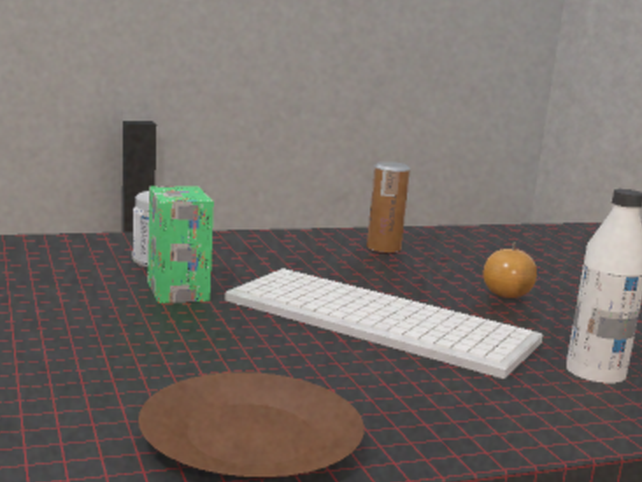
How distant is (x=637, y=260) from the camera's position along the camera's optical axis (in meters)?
0.91

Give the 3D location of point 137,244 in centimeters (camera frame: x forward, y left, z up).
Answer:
(118.9, 24.7, -0.5)

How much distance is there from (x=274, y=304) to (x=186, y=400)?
0.913 ft

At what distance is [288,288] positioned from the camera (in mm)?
1108

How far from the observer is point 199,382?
823 millimetres

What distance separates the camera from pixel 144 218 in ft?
3.84

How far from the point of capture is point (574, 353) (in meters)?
0.95

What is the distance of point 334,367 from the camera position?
923mm

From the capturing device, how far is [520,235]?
1.53 m

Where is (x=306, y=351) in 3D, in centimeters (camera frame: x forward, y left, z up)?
(95.8, 1.6, -12.0)

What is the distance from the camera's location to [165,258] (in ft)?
3.46

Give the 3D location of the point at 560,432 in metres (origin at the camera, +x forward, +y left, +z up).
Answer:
(0.820, -0.221, -0.177)

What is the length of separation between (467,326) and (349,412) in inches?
11.10

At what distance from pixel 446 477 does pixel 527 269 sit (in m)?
0.50

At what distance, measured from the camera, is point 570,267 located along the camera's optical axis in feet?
4.47
